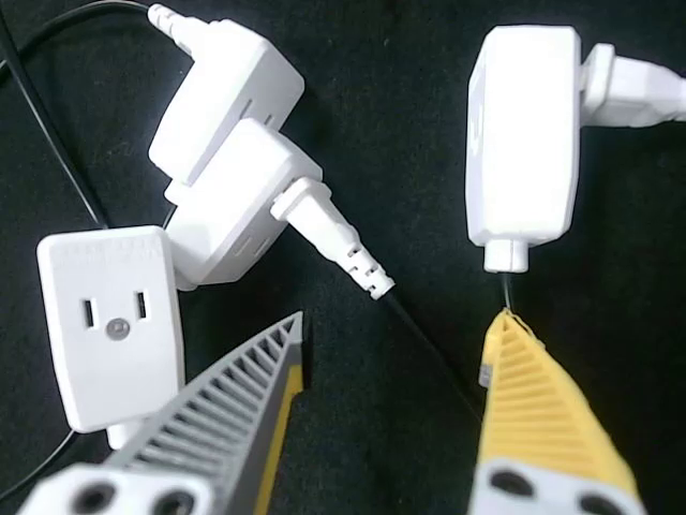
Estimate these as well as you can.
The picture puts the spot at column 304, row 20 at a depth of 17 centimeters.
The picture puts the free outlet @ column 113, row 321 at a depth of 12 centimeters.
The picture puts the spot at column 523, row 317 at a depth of 13 centimeters.
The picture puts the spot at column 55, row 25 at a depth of 21 centimeters.
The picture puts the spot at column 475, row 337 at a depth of 13 centimeters.
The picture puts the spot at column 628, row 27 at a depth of 13 centimeters.
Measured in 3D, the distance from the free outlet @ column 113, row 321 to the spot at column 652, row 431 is 13 centimeters.
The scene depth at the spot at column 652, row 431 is 12 centimeters.
